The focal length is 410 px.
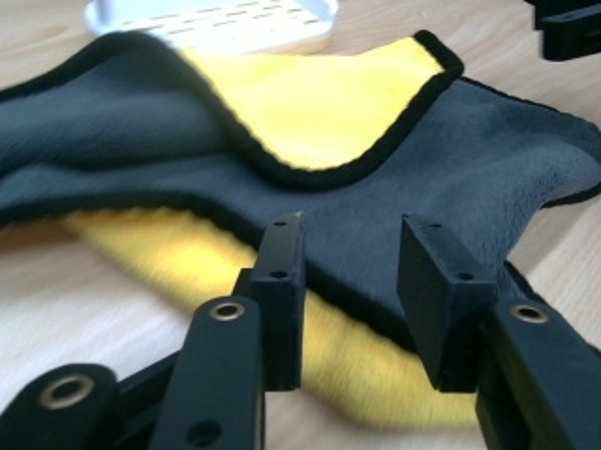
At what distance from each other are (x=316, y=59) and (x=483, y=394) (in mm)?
218

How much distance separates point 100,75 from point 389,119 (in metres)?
0.146

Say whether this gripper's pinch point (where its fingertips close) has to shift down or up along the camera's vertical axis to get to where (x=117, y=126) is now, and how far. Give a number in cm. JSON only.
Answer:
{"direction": "up", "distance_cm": 4.8}

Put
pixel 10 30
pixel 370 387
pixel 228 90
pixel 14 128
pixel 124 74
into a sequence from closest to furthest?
1. pixel 370 387
2. pixel 14 128
3. pixel 124 74
4. pixel 228 90
5. pixel 10 30

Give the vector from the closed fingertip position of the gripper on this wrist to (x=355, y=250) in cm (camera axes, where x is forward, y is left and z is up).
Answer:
(5.8, -1.0, -0.3)

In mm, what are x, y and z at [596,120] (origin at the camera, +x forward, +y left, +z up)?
(303, -227, 80)

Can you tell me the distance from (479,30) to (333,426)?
374 mm

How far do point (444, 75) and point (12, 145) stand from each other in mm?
227

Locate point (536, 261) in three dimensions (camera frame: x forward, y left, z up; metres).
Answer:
(0.198, -0.117, -0.018)

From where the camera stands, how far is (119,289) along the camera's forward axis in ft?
0.500

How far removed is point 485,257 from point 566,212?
3.95 inches

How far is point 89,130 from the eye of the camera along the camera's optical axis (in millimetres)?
166

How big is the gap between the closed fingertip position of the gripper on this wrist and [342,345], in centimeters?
4.3

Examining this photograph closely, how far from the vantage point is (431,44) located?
272 mm

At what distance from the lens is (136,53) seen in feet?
0.617

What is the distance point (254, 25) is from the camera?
0.273m

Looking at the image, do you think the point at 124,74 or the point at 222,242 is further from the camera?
the point at 124,74

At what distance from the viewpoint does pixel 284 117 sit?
0.209m

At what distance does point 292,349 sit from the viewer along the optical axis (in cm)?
7.8

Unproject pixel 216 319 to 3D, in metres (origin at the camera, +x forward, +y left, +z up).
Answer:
(0.067, 0.014, -0.015)

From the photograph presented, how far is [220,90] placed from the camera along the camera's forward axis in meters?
0.207

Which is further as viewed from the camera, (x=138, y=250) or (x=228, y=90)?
(x=228, y=90)

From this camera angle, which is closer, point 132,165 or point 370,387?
point 370,387

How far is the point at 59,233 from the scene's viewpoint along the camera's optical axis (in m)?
0.163

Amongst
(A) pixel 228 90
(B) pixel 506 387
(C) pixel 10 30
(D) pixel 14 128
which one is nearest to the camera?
(B) pixel 506 387

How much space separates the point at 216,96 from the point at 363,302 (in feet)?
0.369

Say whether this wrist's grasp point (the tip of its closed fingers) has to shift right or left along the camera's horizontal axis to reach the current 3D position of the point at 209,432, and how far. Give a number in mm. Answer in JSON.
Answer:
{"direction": "left", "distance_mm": 24}
